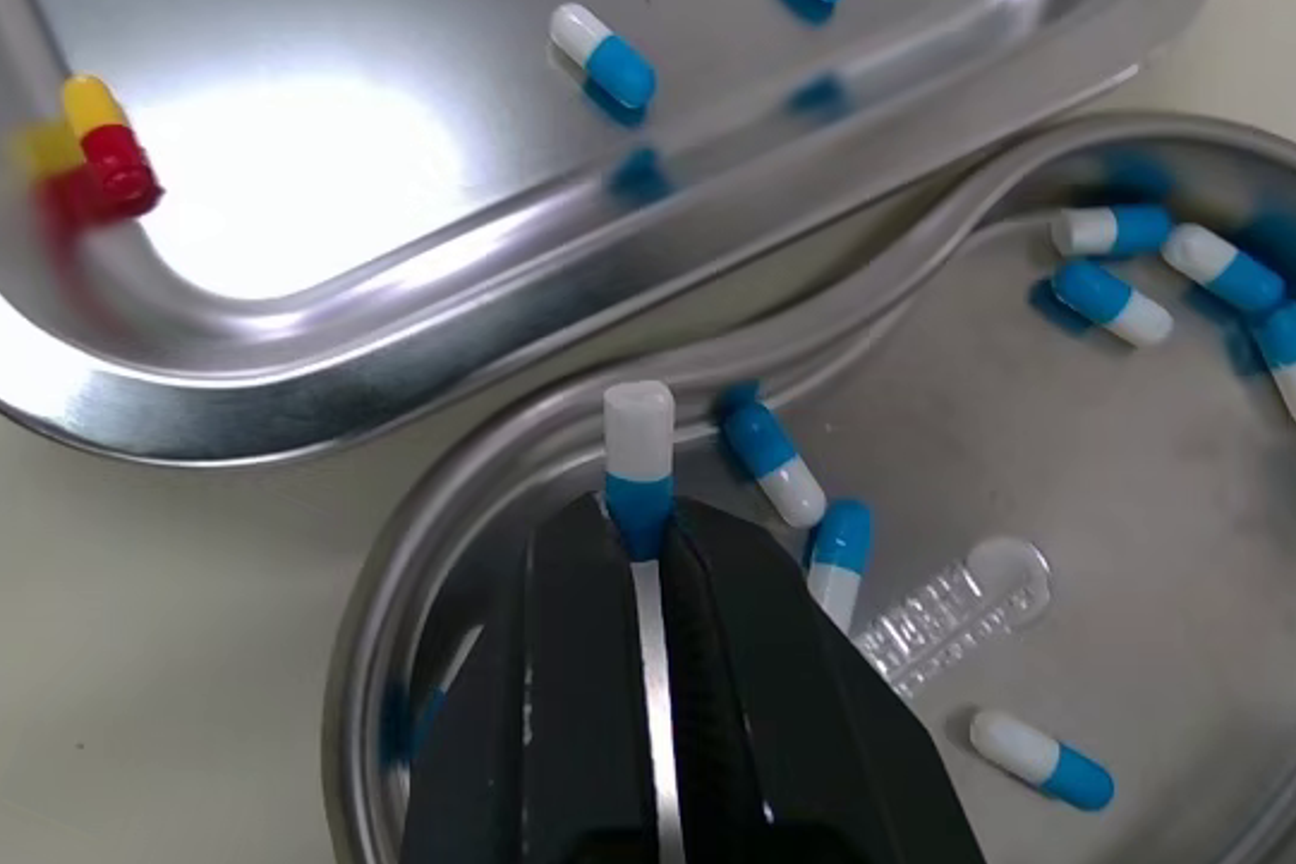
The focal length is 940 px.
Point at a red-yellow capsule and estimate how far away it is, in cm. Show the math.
Location: (97, 118)
Opposite edges: (74, 77), (143, 214)
Size in the image = sqrt((143 - 74)^2 + (214 - 77)^2) = 153 px
Actual size: about 2.2 cm
Depth = focal length * actual size / size in the image = 940 * 2.2 / 153 = 13.5 cm
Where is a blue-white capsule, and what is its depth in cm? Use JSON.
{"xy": [1012, 745], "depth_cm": 13.8}
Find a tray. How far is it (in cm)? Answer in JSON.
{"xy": [406, 211], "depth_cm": 14.8}
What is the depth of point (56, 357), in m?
0.12
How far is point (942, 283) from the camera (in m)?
0.15
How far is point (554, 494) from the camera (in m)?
0.13
